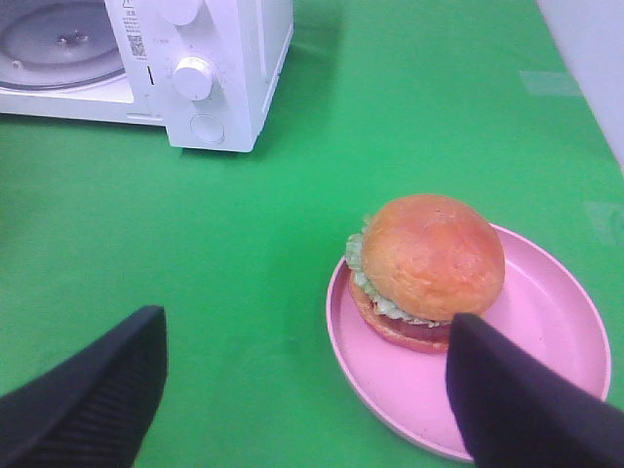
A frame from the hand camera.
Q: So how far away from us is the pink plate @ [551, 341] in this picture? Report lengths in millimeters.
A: approx. 367 millimeters
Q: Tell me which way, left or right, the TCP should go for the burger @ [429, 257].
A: right
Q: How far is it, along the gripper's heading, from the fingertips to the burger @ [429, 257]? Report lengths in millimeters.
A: approx. 180 millimeters
